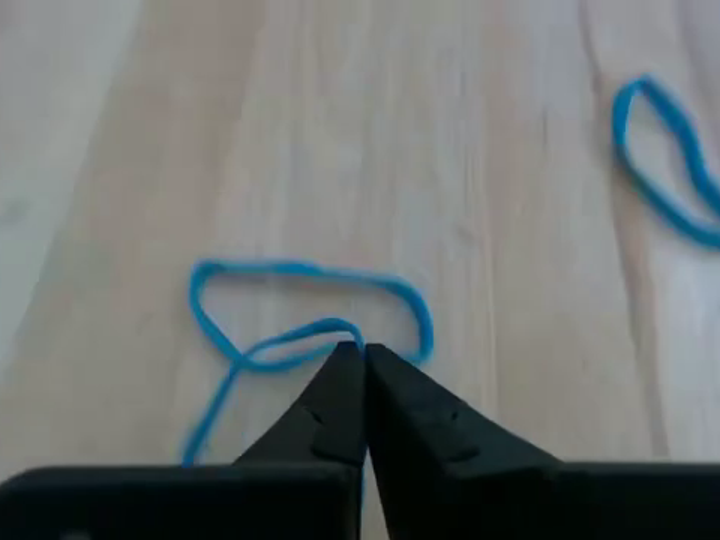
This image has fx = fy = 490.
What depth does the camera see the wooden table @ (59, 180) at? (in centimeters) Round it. approximately 15 cm
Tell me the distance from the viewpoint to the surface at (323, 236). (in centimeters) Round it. approximately 16 cm
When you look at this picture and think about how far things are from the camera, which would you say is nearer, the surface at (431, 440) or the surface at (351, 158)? the surface at (431, 440)
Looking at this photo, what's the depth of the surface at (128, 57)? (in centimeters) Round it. approximately 17 cm
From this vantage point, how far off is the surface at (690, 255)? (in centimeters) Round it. approximately 18 cm
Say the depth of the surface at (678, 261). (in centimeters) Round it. approximately 18 cm
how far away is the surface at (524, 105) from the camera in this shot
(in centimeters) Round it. approximately 20 cm
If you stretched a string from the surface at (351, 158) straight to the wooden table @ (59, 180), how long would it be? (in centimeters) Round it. approximately 10 cm
